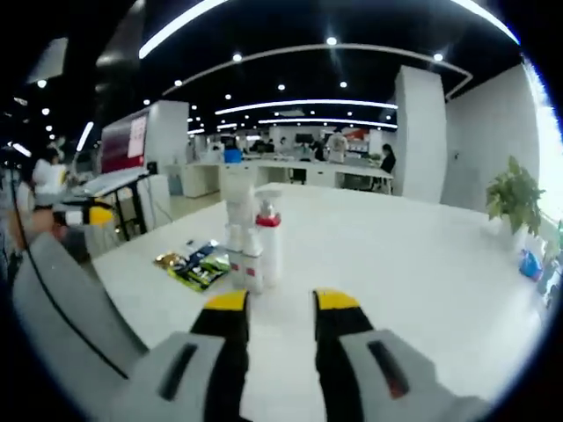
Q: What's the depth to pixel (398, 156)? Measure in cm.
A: Approximately 235 cm.
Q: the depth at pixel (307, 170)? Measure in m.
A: Roughly 2.48 m.
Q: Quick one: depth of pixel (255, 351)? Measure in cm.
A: 18 cm.
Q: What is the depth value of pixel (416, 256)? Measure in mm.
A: Close to 370 mm.
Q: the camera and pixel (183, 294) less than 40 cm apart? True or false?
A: True.
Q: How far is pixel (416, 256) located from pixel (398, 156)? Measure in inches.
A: Roughly 104 in in a straight line.
